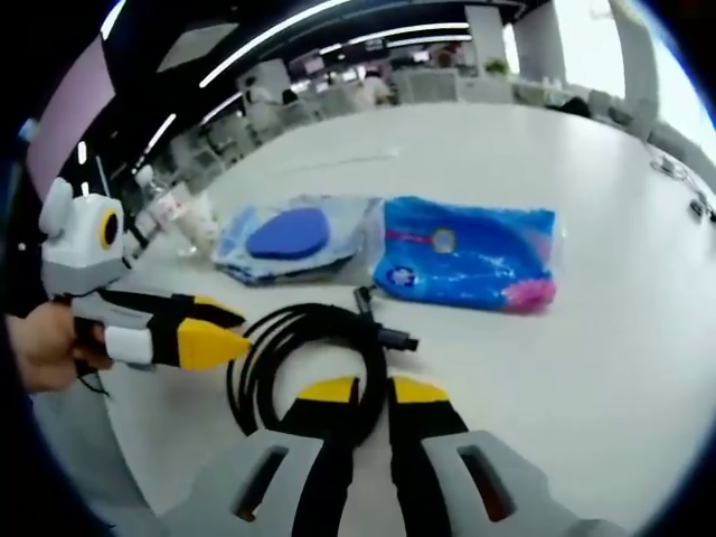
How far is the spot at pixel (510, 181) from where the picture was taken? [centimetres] 23
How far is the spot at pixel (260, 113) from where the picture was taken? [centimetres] 255
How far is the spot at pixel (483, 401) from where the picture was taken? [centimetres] 10
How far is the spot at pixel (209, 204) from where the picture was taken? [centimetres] 27
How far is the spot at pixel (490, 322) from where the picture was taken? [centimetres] 13
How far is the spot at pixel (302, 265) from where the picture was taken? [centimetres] 20
